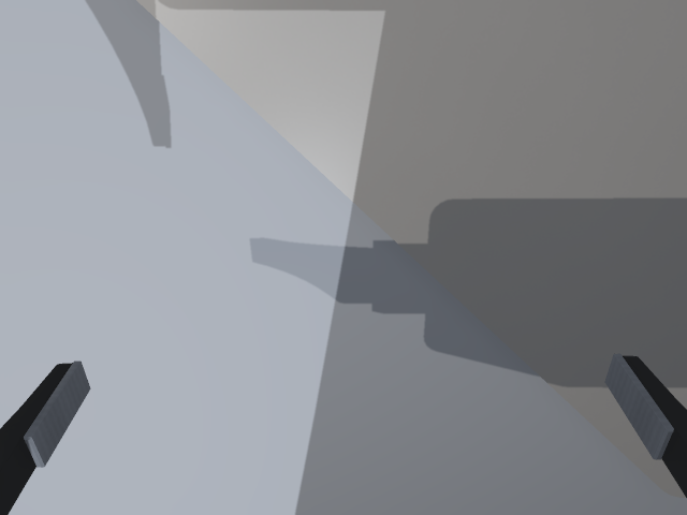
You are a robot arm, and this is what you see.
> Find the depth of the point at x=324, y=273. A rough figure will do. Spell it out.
One hundred sixty-eight millimetres.
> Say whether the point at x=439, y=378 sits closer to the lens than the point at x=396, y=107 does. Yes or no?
No.
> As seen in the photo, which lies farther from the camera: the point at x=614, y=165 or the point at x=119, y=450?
The point at x=119, y=450.
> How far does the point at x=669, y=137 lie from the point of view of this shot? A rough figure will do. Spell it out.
One hundred forty millimetres.
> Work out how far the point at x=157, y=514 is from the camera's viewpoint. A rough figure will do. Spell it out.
Two hundred thirty-seven millimetres.
